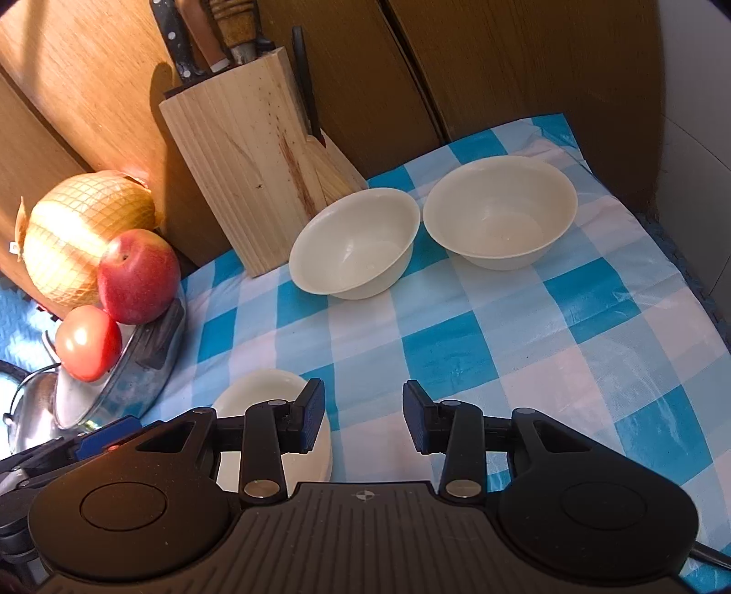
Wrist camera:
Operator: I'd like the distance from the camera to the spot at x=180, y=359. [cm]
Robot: 35.0 centimeters, roughly.
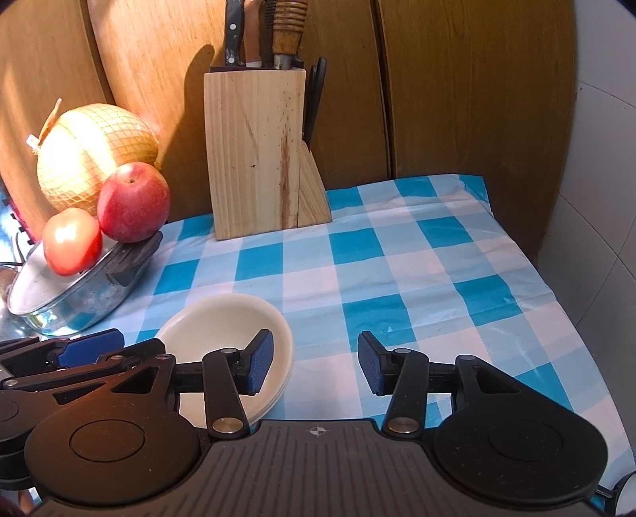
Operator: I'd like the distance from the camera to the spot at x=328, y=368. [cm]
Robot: 22.3 centimeters, roughly.
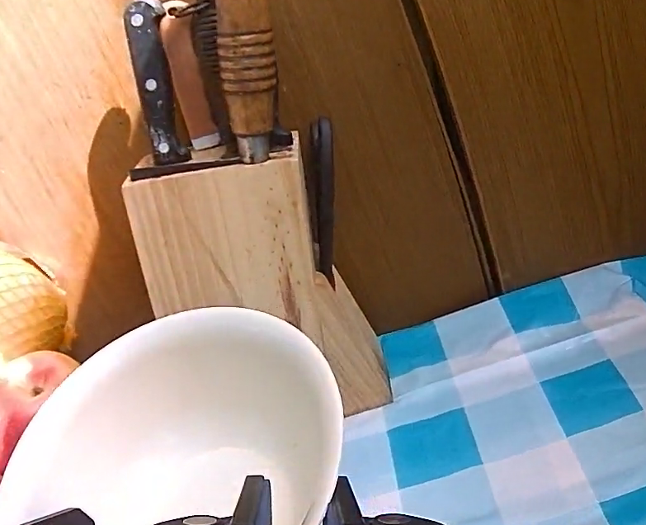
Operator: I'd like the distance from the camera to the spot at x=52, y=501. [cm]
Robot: 15.6 centimeters, roughly.
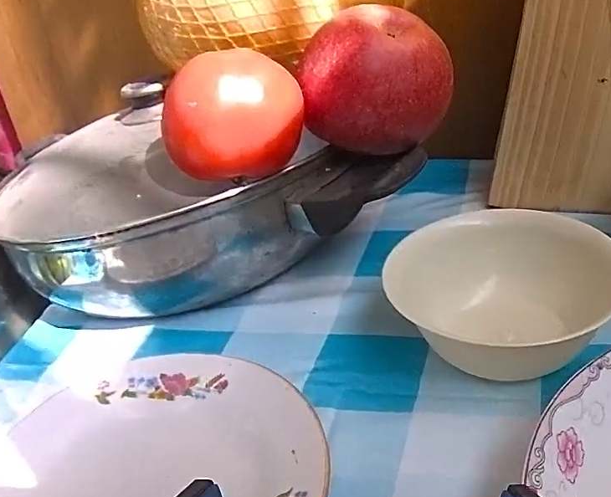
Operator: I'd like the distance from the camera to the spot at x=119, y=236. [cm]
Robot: 30.0 centimeters, roughly.
